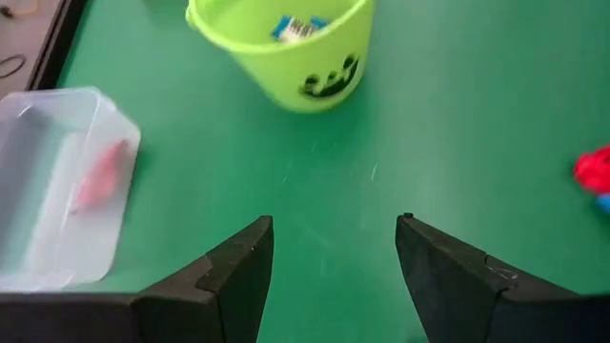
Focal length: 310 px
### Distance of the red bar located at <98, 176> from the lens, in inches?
That's 11.3 inches.

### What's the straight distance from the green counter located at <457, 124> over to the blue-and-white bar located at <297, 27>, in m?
They're about 0.176 metres apart.

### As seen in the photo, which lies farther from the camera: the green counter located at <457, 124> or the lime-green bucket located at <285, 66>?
Farther: the green counter

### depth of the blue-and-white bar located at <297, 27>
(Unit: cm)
Approximately 29.7 centimetres.

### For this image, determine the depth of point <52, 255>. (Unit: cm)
About 32.2 centimetres from the camera.

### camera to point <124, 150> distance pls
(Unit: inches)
Roughly 12.6 inches.

